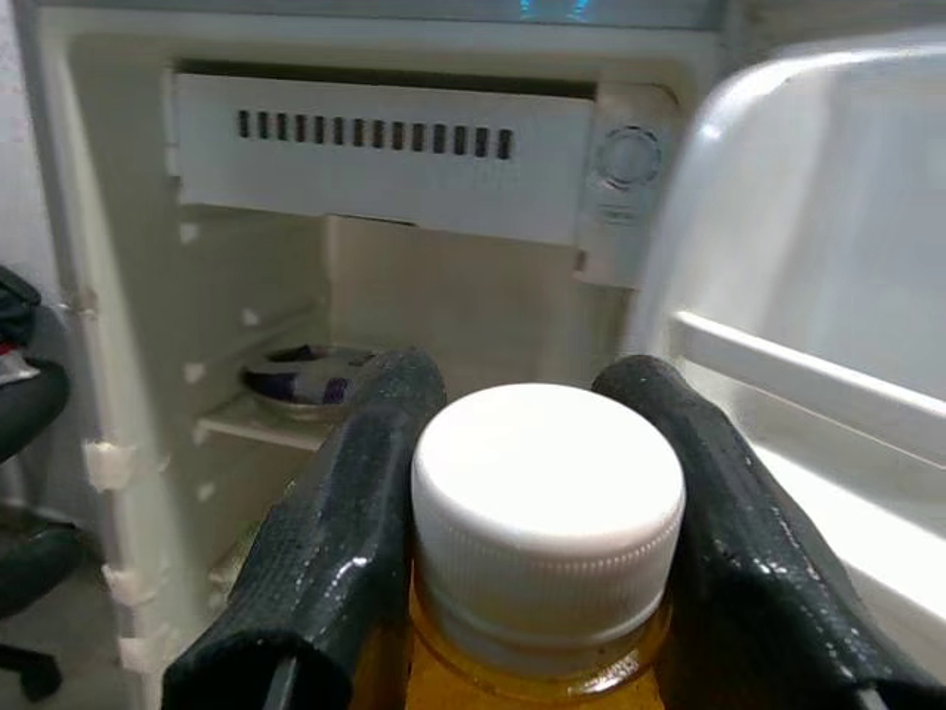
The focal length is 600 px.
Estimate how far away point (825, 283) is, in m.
0.21
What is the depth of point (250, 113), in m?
0.44
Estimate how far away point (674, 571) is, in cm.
6.5
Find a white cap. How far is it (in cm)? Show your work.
Position in the image: (550, 487)
Opposite edges: (548, 385), (548, 673)
Apparent span = 673 - 385 = 288 px
Actual span ~ 3.2 cm
Depth = focal length * actual span / apparent span = 600 * 3.2 / 288 = 6.7 cm
